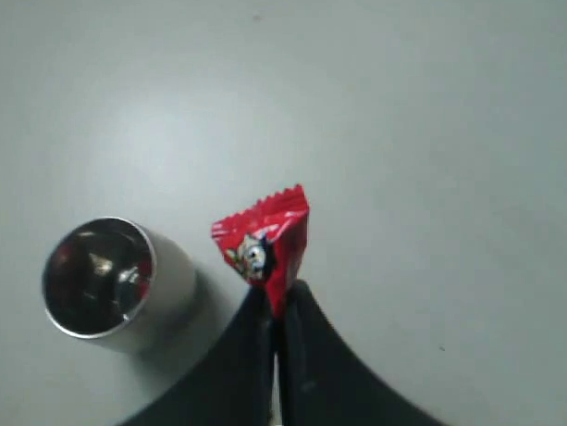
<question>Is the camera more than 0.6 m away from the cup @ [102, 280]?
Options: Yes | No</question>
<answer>No</answer>
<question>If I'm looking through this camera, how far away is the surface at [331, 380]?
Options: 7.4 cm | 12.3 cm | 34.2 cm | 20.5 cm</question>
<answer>7.4 cm</answer>
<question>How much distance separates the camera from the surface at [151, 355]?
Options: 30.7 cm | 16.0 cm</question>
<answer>30.7 cm</answer>
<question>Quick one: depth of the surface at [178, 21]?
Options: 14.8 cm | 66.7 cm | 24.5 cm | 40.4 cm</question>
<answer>40.4 cm</answer>
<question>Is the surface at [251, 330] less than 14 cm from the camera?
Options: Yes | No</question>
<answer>Yes</answer>
